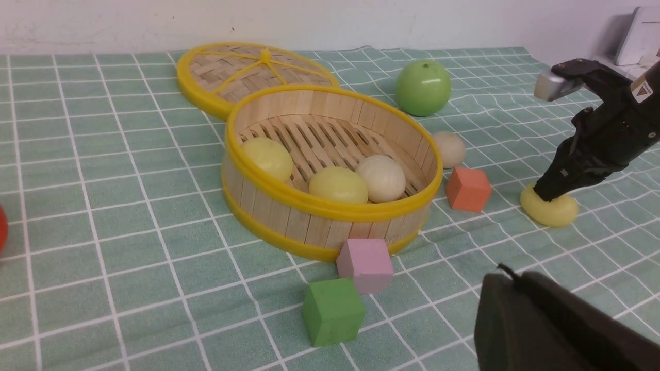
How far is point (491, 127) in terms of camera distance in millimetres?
701

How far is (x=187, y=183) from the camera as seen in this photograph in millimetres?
456

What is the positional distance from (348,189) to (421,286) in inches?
4.22

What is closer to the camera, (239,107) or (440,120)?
(239,107)

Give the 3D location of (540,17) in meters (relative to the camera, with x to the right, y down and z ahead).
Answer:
(0.453, -0.379, 1.022)

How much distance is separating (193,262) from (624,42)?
3.831 feet

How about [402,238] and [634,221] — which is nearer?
[402,238]

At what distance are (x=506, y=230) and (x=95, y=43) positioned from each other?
572mm

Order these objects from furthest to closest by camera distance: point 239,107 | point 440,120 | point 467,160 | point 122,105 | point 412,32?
point 412,32, point 440,120, point 467,160, point 122,105, point 239,107

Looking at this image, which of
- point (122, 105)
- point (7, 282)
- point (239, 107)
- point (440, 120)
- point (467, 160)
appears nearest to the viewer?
point (7, 282)

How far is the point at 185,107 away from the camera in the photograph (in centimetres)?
56.3

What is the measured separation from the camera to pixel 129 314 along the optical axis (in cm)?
33.3

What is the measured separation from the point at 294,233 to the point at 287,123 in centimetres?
17.6

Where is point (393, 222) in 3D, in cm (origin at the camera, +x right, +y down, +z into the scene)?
(5.3, 2.7, 40.4)

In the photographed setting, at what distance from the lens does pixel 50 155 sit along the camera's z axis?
1.461ft

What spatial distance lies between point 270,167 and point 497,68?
67.4 centimetres

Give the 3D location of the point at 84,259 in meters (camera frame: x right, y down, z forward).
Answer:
(-0.192, 0.053, 0.361)

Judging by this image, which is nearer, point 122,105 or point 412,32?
point 122,105

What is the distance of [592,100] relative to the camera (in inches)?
35.57

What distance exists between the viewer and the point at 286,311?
1.192ft

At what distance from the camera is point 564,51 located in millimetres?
1138

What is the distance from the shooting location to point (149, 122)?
52.3cm

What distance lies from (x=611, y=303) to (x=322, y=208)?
0.30 m
